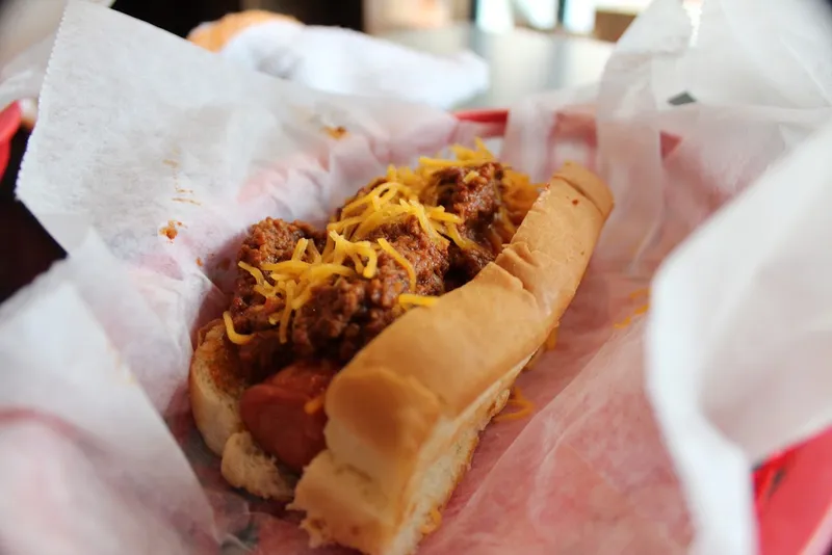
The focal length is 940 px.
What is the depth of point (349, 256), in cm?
25.1
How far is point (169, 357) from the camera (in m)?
0.23
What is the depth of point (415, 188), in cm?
29.4
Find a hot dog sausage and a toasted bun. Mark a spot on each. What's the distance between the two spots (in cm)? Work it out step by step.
Hot dog sausage: at (289, 413), depth ≈ 22.3 cm
Toasted bun: at (226, 418), depth ≈ 24.0 cm
Offset in the image plane ≈ 1.9 cm
Depth offset = 24.0 - 22.3 = 1.7 cm
Distance = √(offset in the image plane² + depth offset²) = √(1.9² + 1.7²) = 2.5 cm
